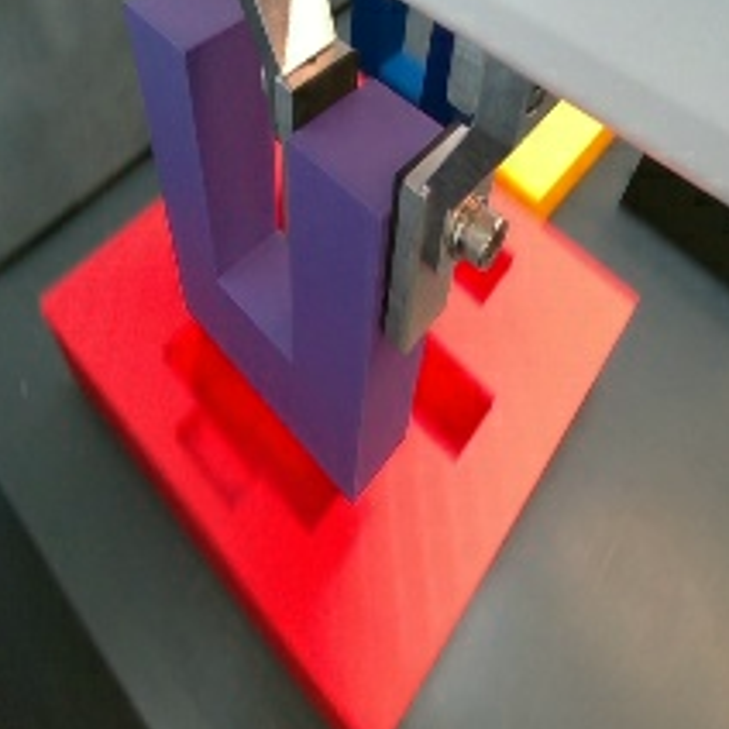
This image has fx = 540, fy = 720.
From the look of it, the point at 146,472 is 28 centimetres from the camera.
The actual distance between the point at 538,555 and the point at 441,245 is close to 21 centimetres.
Along the camera's viewing axis, the point at 441,245 is 12 centimetres out.
In this image, the point at 538,555 is behind the point at 269,362 by roughly 10 centimetres.
The range from the camera to the point at 617,472 is 32 centimetres.
Straight-line distance, the point at 579,565 to the point at 146,472: 24 centimetres.
